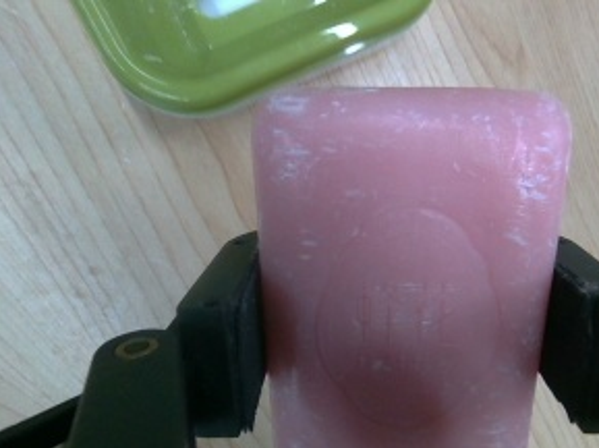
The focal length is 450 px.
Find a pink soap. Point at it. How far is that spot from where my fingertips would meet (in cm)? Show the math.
Where the fingertips would meet: at (405, 274), depth ≈ 11.2 cm
Pink soap: at (411, 177), depth ≈ 6.8 cm
Ahead = object depth − fingertip depth = 6.8 − 11.2 = -4.4 cm
Right of the fingertips ≈ -0.3 cm
Down from the fingertips ≈ -1.7 cm
Distance = √(ahead² + right² + down²) = √((-4.4)² + (-0.3)² + (-1.7)²) = 4.7 cm
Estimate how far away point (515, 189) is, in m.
0.068
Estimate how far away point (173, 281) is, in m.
0.158
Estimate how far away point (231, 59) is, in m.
0.117
